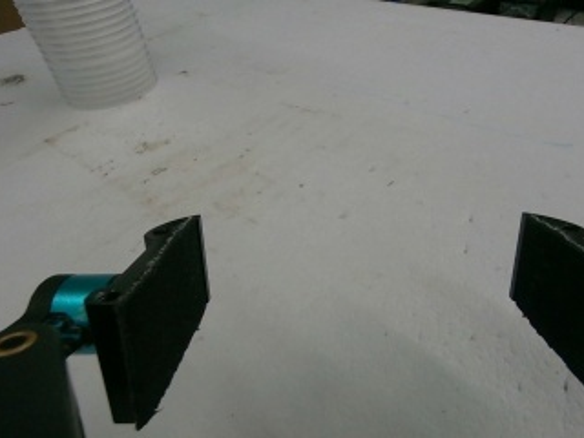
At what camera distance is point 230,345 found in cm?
13.8

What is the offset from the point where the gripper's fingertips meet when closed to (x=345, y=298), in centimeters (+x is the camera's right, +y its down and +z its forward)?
(0.4, 2.3, 3.5)

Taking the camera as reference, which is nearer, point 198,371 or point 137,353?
point 137,353

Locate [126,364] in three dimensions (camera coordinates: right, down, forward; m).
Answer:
(-0.026, 0.023, 0.063)

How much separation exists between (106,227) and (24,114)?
173 millimetres

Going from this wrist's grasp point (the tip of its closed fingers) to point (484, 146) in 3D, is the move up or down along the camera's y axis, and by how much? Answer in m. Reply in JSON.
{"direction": "up", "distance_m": 0.045}

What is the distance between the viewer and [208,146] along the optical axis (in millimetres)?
238

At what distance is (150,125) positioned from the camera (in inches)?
10.52

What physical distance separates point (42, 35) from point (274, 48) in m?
0.172

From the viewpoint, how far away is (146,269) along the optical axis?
0.072m

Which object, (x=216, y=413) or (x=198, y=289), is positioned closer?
(x=198, y=289)

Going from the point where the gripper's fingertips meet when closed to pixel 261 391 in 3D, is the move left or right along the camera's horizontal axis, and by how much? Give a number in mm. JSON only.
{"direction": "left", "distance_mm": 25}

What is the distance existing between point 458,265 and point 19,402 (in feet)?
0.465

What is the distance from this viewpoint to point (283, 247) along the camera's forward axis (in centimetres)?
17.0

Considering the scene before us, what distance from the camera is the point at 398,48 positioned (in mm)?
323

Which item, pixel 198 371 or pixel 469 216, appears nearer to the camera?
pixel 198 371

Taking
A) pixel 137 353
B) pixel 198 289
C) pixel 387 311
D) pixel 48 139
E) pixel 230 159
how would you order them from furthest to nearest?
pixel 48 139 → pixel 230 159 → pixel 387 311 → pixel 198 289 → pixel 137 353

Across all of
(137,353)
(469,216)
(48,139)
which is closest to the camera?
(137,353)

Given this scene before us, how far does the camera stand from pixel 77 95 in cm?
29.0

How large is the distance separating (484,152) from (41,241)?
223 millimetres

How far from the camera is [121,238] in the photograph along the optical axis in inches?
7.32

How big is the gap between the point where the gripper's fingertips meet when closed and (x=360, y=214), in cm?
7.0

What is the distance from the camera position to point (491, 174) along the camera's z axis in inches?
7.44

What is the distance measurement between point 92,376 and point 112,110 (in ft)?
0.725

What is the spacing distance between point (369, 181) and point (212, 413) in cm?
12.5

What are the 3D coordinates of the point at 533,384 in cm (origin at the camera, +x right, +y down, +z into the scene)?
(7.3, 5.0, 11.4)

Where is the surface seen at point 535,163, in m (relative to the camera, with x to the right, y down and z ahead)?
(0.123, -0.028, 0.191)
